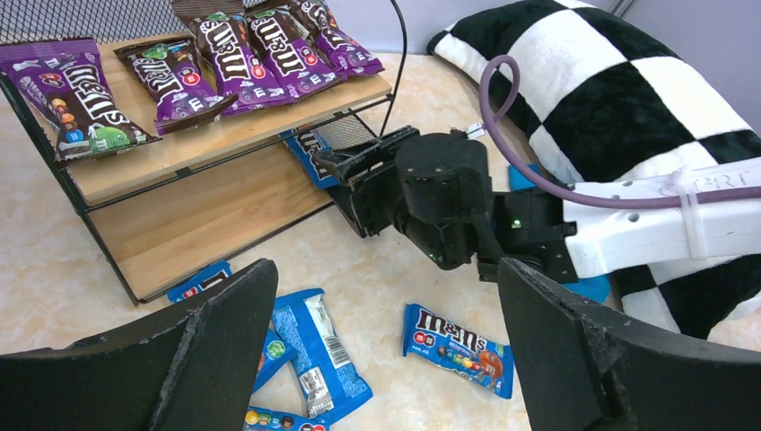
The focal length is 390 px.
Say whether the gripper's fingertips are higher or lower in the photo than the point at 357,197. lower
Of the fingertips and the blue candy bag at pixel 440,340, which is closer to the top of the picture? the fingertips
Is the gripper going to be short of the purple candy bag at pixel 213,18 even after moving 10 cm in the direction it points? yes
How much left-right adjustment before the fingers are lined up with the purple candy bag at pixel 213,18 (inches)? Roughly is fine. left 6 in
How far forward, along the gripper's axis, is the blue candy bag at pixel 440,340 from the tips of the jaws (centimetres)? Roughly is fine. 8 cm
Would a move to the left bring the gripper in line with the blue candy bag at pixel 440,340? no
